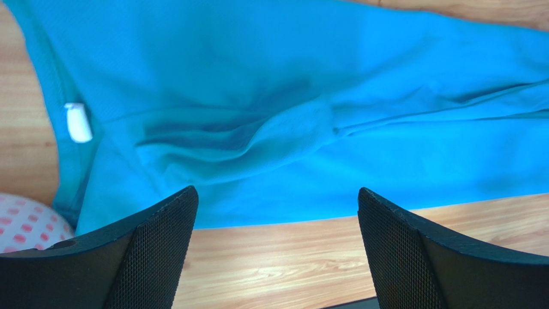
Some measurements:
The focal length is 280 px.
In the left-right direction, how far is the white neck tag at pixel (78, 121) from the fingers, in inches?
The arm's lateral step to align the jaws with the white neck tag at pixel (78, 121) is 5.5 inches to the left.

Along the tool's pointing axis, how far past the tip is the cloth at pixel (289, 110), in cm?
The forward distance from the fingertips along the tool axis to the cloth at pixel (289, 110) is 9.2 centimetres.

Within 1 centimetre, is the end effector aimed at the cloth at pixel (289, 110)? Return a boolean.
false

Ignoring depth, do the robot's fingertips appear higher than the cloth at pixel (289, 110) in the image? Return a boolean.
False.

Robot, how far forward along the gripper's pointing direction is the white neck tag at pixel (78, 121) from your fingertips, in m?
Ignoring sideways offset, the white neck tag at pixel (78, 121) is ahead of the fingertips along the gripper's axis by 0.060 metres.

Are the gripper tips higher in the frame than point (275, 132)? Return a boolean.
False.

